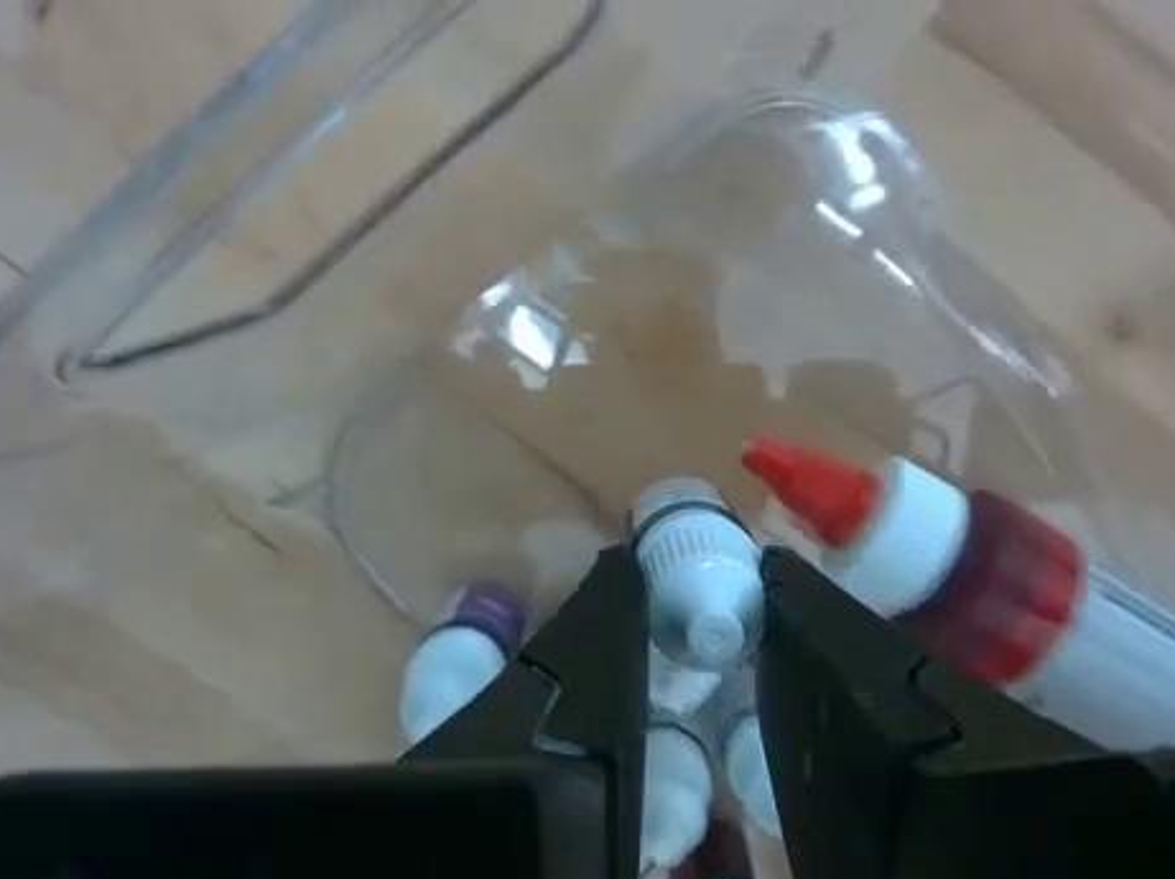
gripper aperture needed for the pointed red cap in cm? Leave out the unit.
1.2

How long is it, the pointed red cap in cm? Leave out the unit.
2.6

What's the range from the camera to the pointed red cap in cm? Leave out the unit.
15.5

